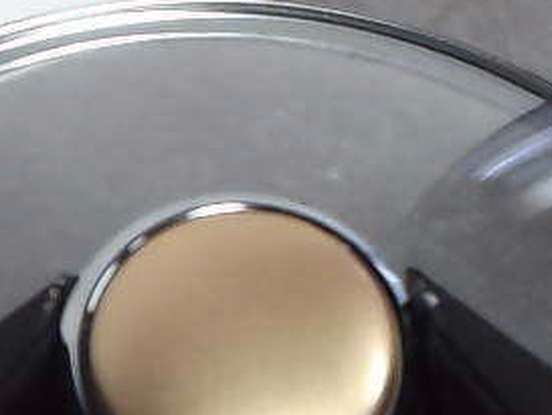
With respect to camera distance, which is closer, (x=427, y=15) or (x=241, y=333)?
(x=241, y=333)

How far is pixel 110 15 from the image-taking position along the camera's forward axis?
0.614 feet

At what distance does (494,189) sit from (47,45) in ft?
0.31

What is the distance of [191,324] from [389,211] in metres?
0.08

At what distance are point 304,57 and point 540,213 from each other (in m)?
0.06

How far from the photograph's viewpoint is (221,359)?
0.10 m

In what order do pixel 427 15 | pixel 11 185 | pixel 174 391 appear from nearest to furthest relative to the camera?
pixel 174 391 < pixel 11 185 < pixel 427 15

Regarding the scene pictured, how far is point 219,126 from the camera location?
0.18 metres

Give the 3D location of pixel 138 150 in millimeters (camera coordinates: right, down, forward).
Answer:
(-27, -11, 181)

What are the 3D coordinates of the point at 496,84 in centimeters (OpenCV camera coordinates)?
(4.4, -2.5, 18.5)

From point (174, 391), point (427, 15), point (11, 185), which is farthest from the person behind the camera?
point (427, 15)

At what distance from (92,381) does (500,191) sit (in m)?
0.10

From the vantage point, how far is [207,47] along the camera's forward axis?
0.19 meters

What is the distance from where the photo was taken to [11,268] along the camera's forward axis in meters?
0.17

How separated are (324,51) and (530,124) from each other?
43 millimetres

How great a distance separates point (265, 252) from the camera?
109 millimetres

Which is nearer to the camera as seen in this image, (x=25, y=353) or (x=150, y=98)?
(x=25, y=353)

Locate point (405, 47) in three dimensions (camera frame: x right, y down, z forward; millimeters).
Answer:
(27, -33, 189)

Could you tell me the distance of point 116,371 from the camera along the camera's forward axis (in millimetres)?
99

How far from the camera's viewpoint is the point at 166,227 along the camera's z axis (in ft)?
0.36

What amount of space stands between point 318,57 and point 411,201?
36 mm

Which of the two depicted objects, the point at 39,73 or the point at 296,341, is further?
the point at 39,73

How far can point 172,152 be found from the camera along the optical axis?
18.2 centimetres
